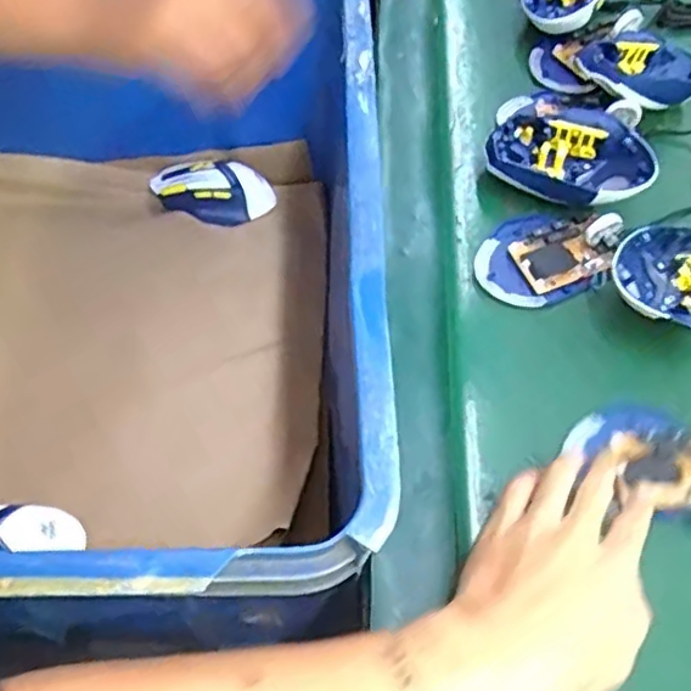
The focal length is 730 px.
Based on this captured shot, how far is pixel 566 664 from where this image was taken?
0.336 metres

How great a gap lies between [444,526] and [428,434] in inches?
2.29

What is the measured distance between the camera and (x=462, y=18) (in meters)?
0.664

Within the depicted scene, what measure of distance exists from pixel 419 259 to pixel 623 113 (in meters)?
0.207

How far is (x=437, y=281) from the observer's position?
511mm

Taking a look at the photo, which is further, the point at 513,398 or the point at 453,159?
the point at 453,159

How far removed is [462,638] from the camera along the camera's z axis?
1.109 ft

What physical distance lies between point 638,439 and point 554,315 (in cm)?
10.3

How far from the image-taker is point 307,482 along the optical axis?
565 mm

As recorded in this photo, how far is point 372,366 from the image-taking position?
0.400 meters

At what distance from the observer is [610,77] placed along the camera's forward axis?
22.21 inches

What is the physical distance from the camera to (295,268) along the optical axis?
0.687m

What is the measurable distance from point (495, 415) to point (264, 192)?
0.384 m

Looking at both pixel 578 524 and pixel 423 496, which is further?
pixel 423 496

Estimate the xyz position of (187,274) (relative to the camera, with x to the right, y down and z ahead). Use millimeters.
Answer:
(-148, -67, 682)

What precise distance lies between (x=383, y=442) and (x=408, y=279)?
163 millimetres

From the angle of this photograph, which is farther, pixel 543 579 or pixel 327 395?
pixel 327 395

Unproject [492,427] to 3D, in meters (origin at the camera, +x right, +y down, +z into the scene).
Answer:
(0.093, 0.052, 0.459)

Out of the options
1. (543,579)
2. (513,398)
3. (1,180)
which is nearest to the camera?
(543,579)

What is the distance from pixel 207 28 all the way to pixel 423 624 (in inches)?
13.32

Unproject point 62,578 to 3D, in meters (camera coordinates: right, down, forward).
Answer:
(-0.131, 0.108, 0.335)

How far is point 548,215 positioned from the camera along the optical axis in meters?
0.536

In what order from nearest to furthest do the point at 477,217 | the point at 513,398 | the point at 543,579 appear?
the point at 543,579 < the point at 513,398 < the point at 477,217
